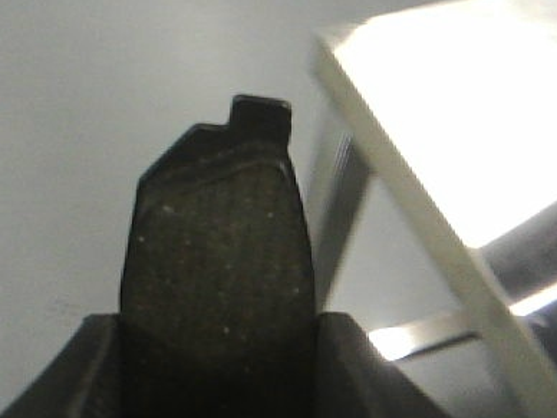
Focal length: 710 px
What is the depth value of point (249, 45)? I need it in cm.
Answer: That's 156.6 centimeters.
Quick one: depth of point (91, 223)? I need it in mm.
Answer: Depth: 1253 millimeters.
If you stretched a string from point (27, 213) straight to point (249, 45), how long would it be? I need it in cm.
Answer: It comes to 62.4 centimeters.
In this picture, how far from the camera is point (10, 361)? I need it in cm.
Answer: 109.6 centimeters, roughly.
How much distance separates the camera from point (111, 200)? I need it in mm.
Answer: Close to 1288 millimeters.
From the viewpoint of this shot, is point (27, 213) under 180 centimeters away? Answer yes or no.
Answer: Yes.
